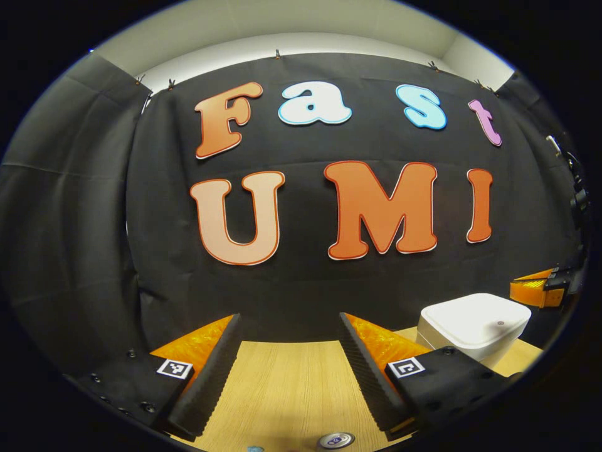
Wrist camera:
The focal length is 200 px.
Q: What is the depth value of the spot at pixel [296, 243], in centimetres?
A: 55.8
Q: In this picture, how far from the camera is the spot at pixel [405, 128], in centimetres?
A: 51.6
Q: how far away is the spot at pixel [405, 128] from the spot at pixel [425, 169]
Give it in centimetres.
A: 16.4
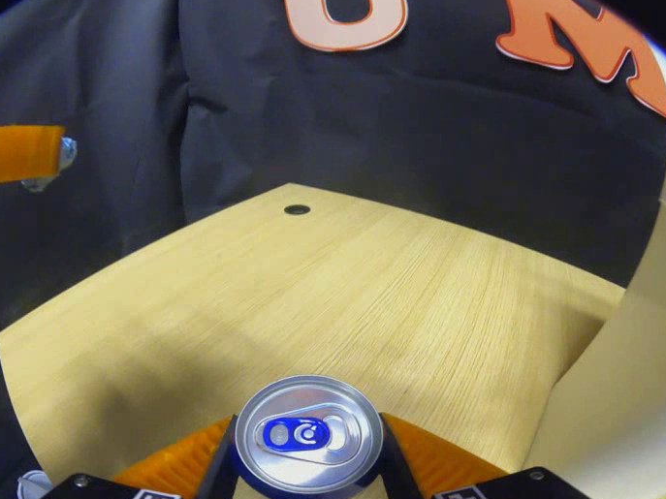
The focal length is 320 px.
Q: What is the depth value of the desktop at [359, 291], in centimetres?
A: 34.2
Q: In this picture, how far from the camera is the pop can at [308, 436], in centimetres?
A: 10.0
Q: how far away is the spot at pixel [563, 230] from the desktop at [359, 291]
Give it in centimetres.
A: 38.6
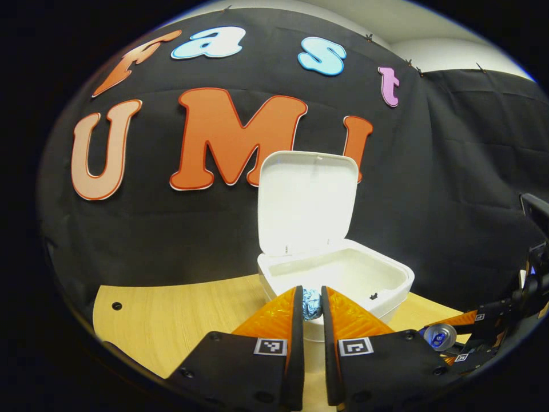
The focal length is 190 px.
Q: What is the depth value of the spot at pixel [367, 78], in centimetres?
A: 53.3
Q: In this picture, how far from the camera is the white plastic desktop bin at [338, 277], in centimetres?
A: 36.5
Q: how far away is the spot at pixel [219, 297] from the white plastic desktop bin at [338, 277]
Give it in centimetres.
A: 40.5
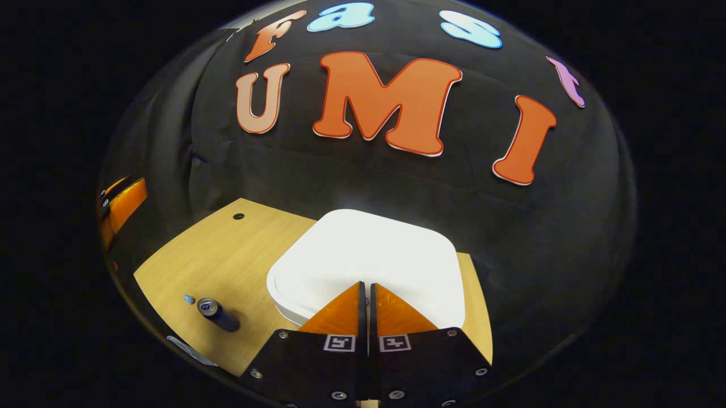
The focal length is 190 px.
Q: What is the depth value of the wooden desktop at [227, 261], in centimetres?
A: 40.9
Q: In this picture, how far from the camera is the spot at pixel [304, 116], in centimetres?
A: 45.5
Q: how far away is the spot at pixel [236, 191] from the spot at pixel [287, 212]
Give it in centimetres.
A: 37.3
